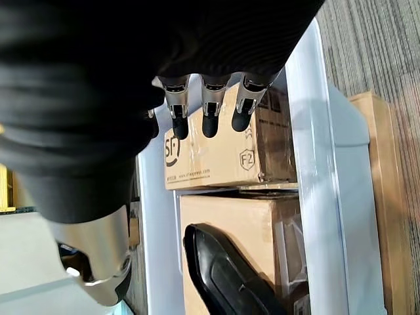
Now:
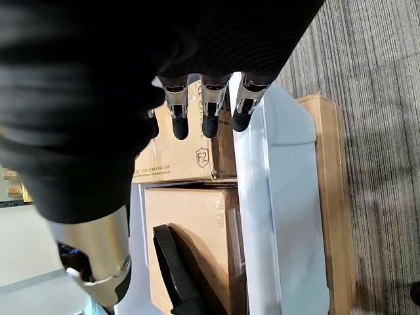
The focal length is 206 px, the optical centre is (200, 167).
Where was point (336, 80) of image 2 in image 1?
[386, 78]
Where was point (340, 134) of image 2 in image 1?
[394, 136]
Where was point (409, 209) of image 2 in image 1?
out of view
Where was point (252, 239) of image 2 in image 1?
[318, 251]
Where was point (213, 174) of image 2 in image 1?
[260, 177]
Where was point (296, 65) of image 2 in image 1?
[338, 64]
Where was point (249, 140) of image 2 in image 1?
[312, 140]
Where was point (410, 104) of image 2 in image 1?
out of view
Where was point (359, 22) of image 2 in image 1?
[411, 16]
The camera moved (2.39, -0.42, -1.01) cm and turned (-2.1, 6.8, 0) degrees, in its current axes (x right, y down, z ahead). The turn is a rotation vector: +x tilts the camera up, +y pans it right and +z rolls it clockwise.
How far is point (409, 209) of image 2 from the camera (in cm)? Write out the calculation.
Match in image 1: out of view, so can't triangulate
Depth by eye ≈ 39.0 cm
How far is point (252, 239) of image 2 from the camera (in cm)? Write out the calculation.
Match in image 1: (318, 251)
Lens distortion: small
Without the rotation = (318, 251) rotated by (2.1, -6.8, 0) degrees = (286, 238)
Disparity in x = 286 − 252 = 34 px
Pixels from centre = 286 − 200 = 86 px
Depth = (focal length × move right − pixels from centre × move ahead) ÷ disparity = (206 × 2.39 − 86 × (-1.01)) ÷ 34 = (492.34 − (-86.86)) ÷ 34 = 579.2 ÷ 34 = 17.0 cm
